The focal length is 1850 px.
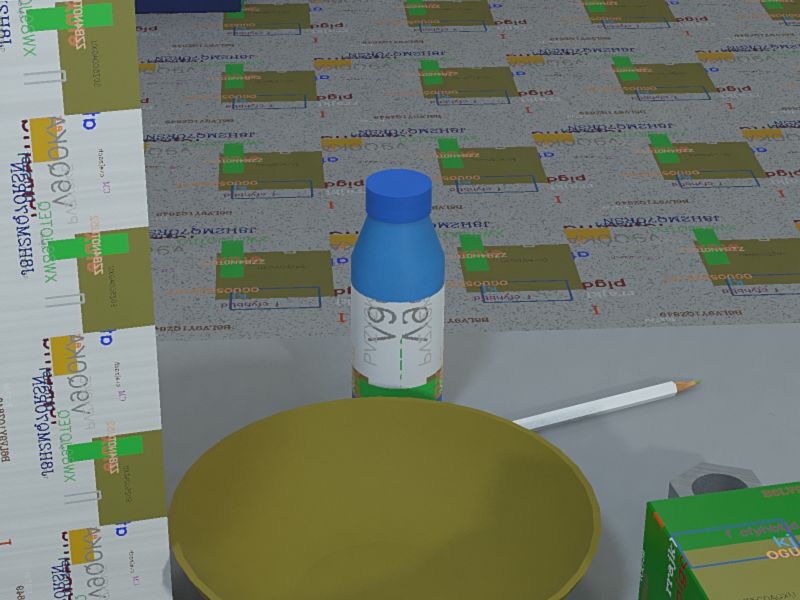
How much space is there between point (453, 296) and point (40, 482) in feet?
6.257

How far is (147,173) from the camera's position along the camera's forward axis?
2924 millimetres

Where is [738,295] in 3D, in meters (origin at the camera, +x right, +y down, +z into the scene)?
(0.473, -0.006, 2.589)

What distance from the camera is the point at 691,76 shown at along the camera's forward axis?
3.299 m

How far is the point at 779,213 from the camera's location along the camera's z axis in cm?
281.8

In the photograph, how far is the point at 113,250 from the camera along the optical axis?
648 millimetres

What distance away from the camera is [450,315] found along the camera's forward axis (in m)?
2.532

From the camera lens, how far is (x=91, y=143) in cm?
62.7

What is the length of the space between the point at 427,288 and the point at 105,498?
0.204 m

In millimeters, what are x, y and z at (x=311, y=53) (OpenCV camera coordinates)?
(-161, -450, 3381)

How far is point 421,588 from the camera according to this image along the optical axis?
0.764 metres

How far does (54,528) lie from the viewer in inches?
27.40

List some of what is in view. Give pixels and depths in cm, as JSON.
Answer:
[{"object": "bottle", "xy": [397, 291], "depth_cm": 83.3}]

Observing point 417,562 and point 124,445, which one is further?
point 417,562

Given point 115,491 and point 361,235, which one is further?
point 361,235

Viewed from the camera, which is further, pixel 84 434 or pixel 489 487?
pixel 489 487

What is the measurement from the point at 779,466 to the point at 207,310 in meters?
1.743

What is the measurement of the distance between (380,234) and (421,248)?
0.019 metres
